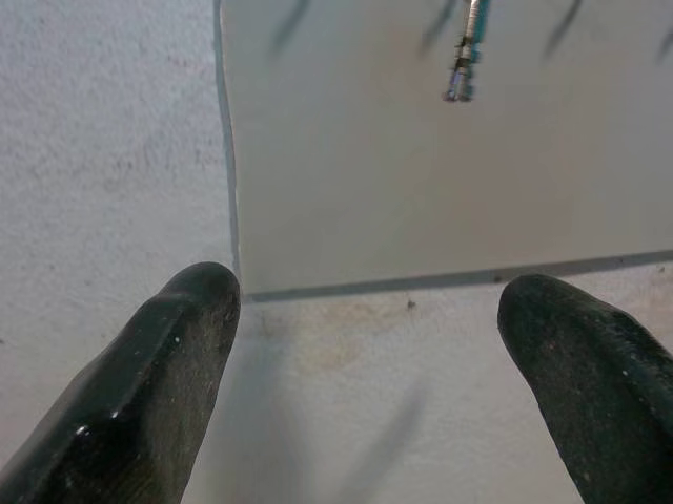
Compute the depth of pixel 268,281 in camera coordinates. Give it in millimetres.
~212 mm

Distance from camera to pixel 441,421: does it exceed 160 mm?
yes

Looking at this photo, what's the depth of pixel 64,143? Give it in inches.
~6.8 in

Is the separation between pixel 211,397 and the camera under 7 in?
yes

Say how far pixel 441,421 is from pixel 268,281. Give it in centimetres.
~14.6 cm

